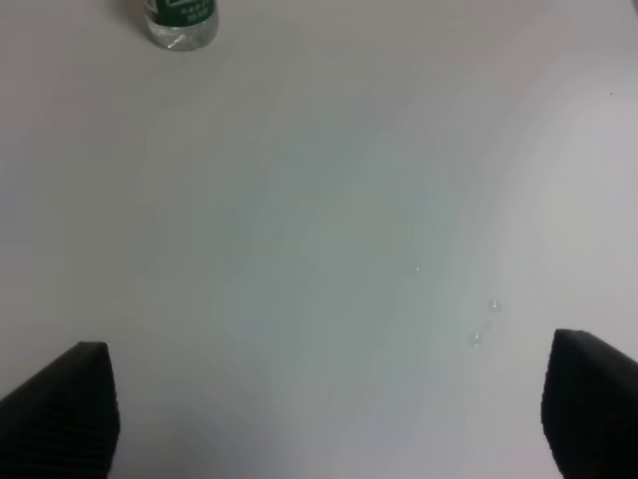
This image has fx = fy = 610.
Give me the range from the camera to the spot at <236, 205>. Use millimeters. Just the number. 394
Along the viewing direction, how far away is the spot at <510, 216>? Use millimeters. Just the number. 397
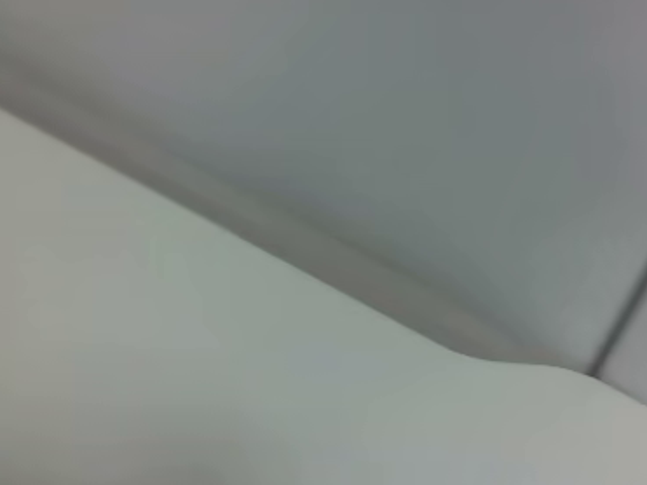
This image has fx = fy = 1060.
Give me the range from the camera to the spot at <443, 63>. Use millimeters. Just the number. 413
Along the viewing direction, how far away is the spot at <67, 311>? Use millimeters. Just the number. 482
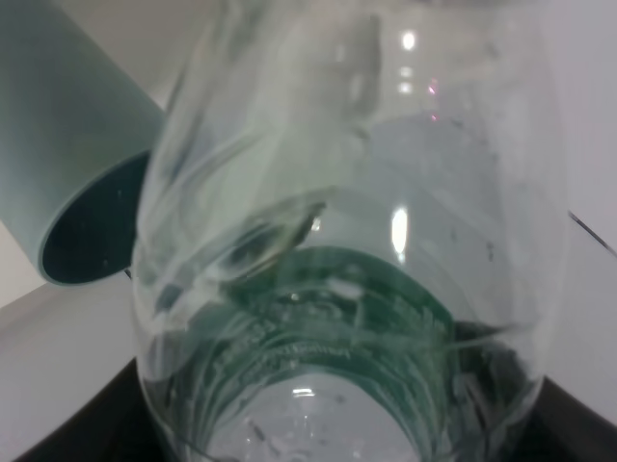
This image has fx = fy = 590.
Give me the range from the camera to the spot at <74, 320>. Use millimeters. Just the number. 488
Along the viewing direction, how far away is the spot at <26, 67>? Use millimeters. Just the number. 209
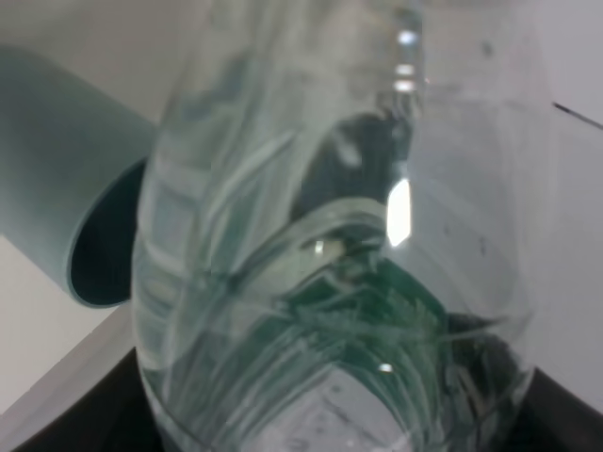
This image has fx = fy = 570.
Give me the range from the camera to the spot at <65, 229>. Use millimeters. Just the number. 199
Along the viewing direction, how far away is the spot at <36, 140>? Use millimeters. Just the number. 208
